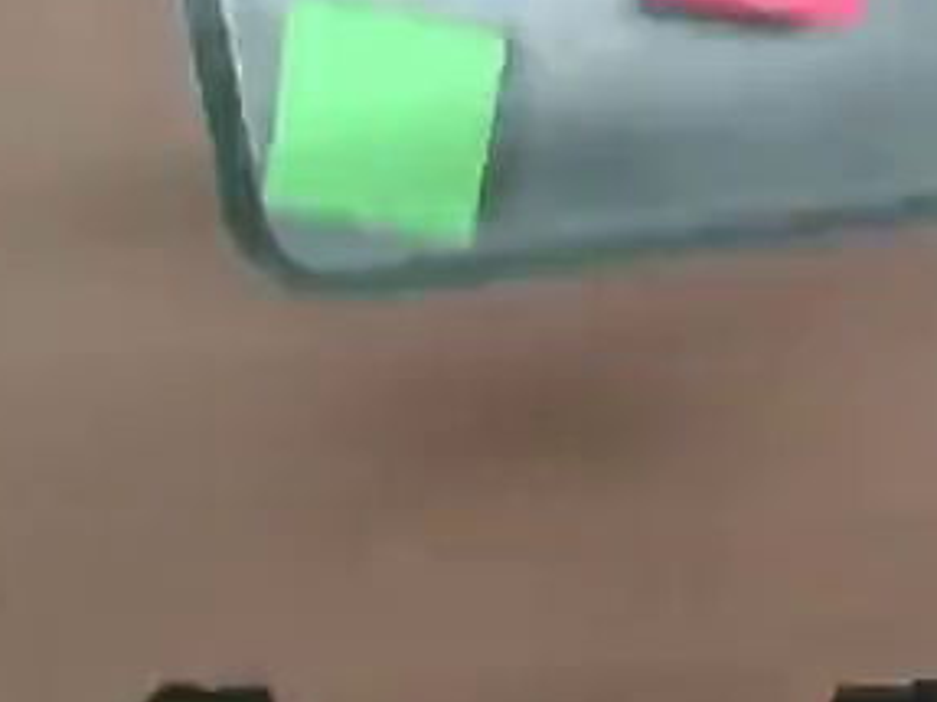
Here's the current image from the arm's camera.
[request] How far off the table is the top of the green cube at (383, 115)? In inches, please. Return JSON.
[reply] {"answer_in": 2.5}
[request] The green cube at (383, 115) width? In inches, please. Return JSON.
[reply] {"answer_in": 2.4}
